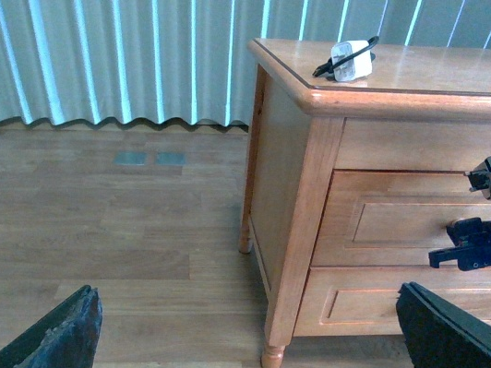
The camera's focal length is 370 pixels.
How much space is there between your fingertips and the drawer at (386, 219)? 426 millimetres
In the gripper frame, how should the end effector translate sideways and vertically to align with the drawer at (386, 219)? right: 215 millimetres, down: 159 millimetres
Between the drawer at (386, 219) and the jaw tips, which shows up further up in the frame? the drawer at (386, 219)
